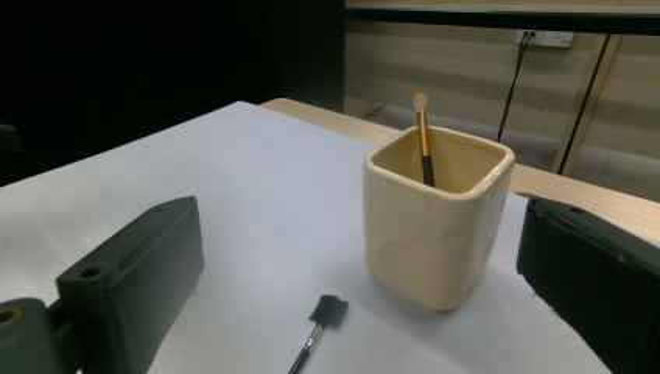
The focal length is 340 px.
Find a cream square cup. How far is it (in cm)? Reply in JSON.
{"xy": [431, 225], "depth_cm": 20.6}
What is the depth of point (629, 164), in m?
1.38
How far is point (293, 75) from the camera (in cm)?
123.8
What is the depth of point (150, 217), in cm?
7.8
